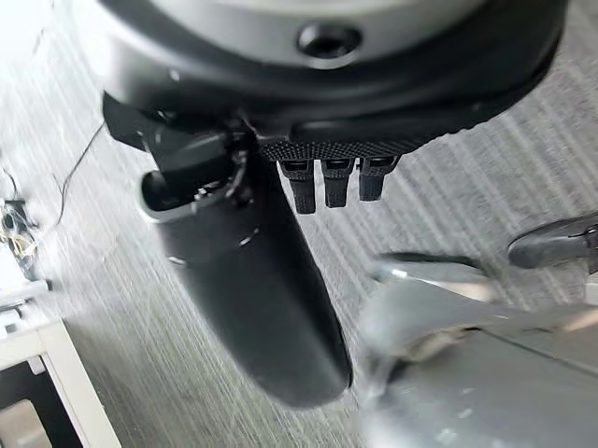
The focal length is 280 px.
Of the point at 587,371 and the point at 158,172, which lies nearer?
the point at 158,172

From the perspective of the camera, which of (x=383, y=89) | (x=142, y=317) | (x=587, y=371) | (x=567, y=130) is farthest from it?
(x=142, y=317)

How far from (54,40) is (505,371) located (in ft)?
5.348

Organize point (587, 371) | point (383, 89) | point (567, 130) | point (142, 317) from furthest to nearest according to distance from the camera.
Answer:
point (142, 317) > point (567, 130) > point (587, 371) > point (383, 89)

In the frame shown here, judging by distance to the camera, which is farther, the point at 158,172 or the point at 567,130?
the point at 567,130

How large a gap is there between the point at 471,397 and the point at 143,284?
100.6 cm

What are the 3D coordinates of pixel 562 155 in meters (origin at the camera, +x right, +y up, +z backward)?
(0.444, 0.133, -0.475)

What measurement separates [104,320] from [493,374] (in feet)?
4.125

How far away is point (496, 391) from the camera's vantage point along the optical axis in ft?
0.460

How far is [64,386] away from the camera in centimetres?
105.6

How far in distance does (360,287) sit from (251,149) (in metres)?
0.610

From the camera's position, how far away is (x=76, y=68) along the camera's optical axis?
3.355 feet

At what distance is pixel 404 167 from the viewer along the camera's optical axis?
57.5cm

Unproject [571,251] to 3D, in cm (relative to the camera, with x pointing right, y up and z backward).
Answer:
(45.7, -3.0, -47.2)

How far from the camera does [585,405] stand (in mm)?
118

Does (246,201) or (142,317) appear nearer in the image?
(246,201)

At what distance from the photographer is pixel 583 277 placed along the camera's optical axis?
480mm

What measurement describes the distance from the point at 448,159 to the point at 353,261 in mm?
280

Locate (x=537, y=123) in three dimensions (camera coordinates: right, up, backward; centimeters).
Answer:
(41.0, 18.9, -48.4)

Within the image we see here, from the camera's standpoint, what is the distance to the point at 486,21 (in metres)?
0.045

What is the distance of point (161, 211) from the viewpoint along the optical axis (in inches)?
2.58

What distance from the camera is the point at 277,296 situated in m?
0.079

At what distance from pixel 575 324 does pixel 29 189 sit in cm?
171.5
